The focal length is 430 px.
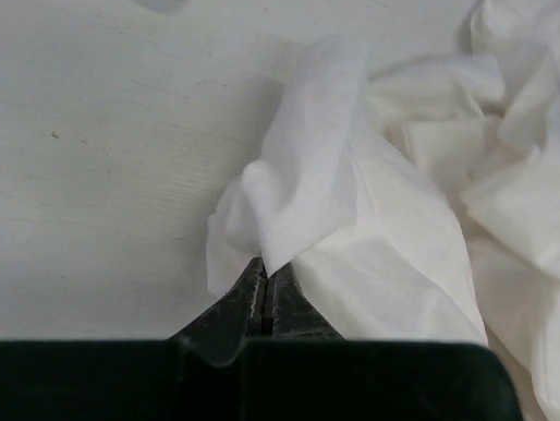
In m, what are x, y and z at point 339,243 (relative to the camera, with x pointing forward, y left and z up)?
(0.172, -0.024, -0.013)

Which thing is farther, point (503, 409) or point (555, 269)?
point (555, 269)

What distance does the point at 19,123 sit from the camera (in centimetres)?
20.2

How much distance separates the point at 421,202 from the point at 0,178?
0.649 feet

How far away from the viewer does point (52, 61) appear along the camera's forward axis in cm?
20.8

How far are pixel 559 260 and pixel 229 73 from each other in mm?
200

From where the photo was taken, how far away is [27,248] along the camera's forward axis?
7.87 inches

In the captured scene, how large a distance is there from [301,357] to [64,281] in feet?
0.66

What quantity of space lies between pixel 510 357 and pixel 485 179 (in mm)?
105

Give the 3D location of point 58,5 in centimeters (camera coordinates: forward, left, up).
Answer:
(21.0, 10.8, 9.9)

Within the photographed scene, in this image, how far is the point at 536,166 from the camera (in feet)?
0.75

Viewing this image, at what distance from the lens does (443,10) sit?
277 millimetres

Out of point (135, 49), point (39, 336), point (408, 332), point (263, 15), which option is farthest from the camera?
point (263, 15)

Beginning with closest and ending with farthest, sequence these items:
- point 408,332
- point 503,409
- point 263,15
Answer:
1. point 503,409
2. point 408,332
3. point 263,15

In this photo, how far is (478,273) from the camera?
24.7 centimetres

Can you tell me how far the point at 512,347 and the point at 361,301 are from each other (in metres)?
0.13

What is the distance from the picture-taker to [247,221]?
0.474ft

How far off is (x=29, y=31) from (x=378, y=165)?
0.582 feet

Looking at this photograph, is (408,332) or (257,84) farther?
(257,84)

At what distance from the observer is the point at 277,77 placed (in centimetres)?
24.1

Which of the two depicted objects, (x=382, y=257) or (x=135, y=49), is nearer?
(x=382, y=257)

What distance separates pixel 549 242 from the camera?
0.720 ft

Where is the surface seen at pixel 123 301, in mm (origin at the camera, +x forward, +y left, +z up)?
(211, 77, -45)
